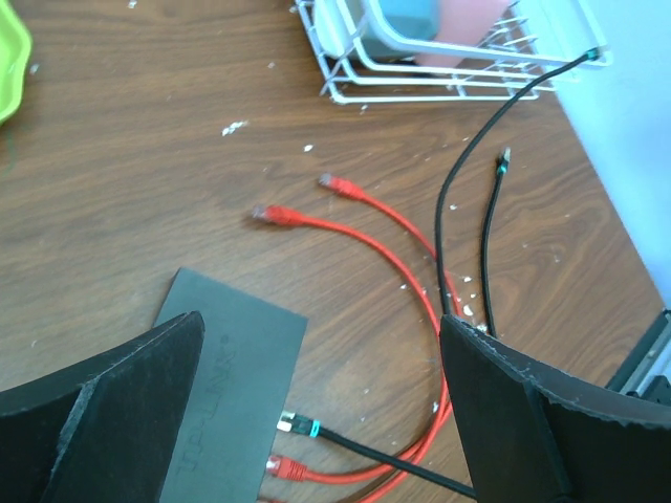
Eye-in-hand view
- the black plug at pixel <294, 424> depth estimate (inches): 11.2
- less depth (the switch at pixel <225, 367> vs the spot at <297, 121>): switch at pixel <225, 367>
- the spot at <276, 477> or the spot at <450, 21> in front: spot at <276, 477>
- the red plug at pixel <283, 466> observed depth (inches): 10.8
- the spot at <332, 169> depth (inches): 15.5
